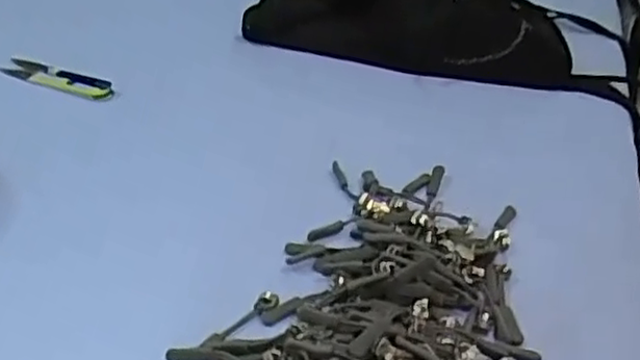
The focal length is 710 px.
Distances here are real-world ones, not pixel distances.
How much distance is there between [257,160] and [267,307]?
0.278 meters

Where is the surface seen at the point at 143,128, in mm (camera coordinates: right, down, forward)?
(-171, -50, 691)

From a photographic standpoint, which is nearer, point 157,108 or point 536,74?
point 536,74

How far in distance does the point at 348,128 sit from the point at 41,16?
414mm

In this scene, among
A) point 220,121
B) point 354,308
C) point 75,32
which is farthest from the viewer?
point 75,32

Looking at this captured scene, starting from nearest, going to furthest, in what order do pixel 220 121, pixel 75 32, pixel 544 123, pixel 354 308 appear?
pixel 354 308 < pixel 544 123 < pixel 220 121 < pixel 75 32

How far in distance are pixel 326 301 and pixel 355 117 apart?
0.829 ft

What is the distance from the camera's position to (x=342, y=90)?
63.2 cm

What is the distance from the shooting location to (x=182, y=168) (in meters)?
0.675

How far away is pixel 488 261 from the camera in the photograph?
427 mm

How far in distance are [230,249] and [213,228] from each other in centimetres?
2.6

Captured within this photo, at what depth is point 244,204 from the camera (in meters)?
0.691

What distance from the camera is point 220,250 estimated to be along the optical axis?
0.705 meters

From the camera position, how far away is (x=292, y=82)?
2.070 ft

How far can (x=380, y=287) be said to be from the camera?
40.2 cm

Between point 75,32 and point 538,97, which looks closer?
point 538,97

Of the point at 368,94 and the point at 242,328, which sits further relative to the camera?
the point at 368,94

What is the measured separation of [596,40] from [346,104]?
26.2 cm

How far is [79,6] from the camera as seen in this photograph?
0.803 meters

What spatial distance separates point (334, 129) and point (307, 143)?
3.0 centimetres

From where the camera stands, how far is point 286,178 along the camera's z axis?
67.1 cm

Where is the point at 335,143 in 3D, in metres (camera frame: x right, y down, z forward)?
(0.014, -0.033, 0.637)

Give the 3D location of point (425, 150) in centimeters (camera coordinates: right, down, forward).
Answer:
(9.0, -2.5, 61.2)
